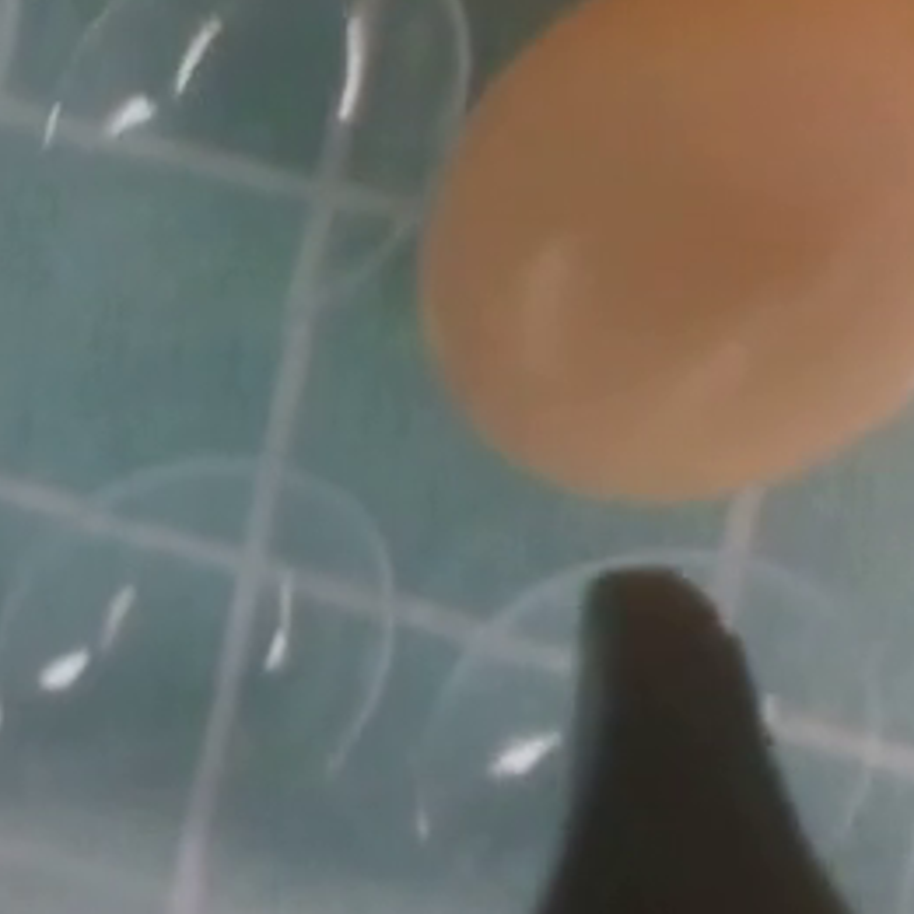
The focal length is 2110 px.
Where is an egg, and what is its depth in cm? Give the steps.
Position in the image: (723, 229)
Edge pixels: (546, 36), (910, 400)
Size in the image = √((910 − 546)² + (400 − 36)²) = 515 px
Actual size ≈ 4.5 cm
Depth = focal length × actual size / size in the image = 2110 × 4.5 / 515 = 18.4 cm
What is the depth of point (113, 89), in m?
0.23
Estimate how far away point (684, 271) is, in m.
0.18
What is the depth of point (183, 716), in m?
0.24
